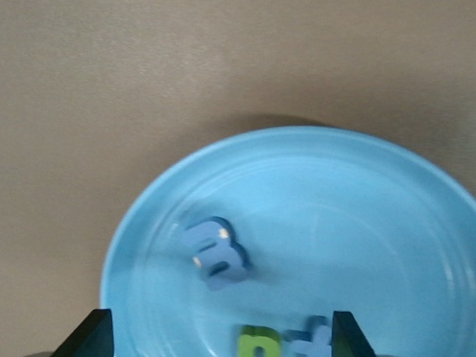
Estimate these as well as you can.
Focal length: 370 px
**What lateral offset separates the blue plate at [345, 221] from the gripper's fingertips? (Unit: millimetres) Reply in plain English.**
I need to move sideways to line up with the blue plate at [345, 221], and the move is 60 millimetres right.

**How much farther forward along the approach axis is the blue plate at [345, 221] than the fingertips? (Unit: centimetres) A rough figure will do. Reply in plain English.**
Looking down the gripper's axis, the fingertips are behind the blue plate at [345, 221] by 2 centimetres.

